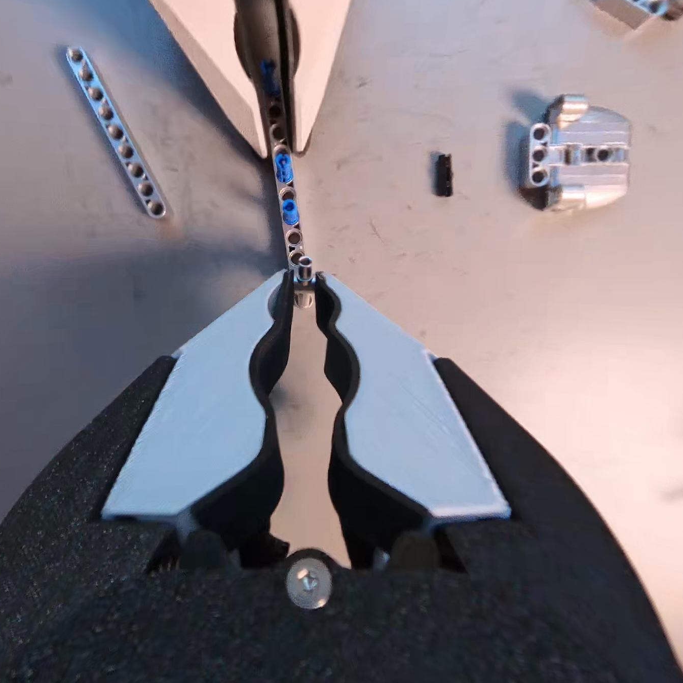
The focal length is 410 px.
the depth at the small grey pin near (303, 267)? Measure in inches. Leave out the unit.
5.8
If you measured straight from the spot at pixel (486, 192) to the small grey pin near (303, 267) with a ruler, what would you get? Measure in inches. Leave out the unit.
3.2
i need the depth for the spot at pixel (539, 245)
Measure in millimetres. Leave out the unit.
169
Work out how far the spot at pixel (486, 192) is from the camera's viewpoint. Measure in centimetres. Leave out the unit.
16.6
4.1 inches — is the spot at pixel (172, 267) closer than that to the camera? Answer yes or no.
no
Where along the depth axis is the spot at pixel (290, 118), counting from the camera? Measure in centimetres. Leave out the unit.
14.0
